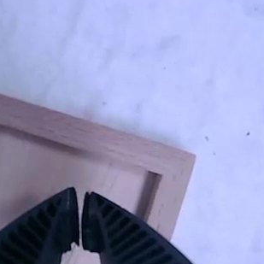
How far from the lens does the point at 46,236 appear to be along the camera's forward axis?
0.338ft

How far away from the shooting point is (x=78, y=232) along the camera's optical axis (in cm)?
12.5

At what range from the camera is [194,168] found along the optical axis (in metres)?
0.14

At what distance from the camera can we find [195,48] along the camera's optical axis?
14.5 centimetres

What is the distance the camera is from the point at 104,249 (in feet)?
0.33

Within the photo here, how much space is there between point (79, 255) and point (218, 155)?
63 millimetres

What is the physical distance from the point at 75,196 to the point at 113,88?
1.66 inches

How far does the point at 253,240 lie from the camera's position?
0.15 m

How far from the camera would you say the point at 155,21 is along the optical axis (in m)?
0.14

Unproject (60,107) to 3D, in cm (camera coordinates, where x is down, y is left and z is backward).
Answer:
(-0.9, 2.6, -13.9)

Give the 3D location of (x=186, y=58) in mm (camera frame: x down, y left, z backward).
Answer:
(-27, -20, -144)

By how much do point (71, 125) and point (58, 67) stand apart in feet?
0.07

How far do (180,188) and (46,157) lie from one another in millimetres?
50

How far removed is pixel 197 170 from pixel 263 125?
0.03 metres

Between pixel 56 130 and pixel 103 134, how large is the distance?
0.02 m

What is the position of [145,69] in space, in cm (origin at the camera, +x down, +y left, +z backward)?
(-2.3, -0.5, -14.3)

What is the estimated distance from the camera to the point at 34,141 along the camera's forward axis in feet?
0.45

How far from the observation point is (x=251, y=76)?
14.7cm
